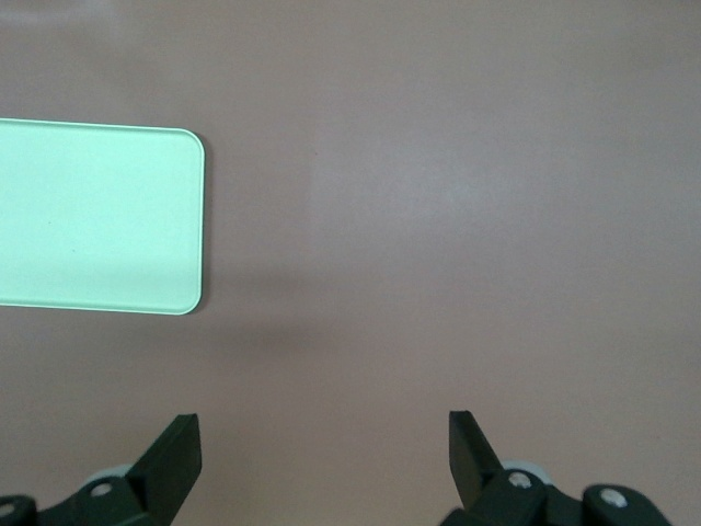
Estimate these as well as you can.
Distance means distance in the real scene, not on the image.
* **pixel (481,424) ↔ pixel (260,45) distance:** 64cm
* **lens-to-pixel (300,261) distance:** 62cm
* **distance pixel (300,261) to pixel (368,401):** 23cm
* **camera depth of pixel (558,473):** 65cm
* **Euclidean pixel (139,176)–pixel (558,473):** 77cm
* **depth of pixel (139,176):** 61cm
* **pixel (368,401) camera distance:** 64cm
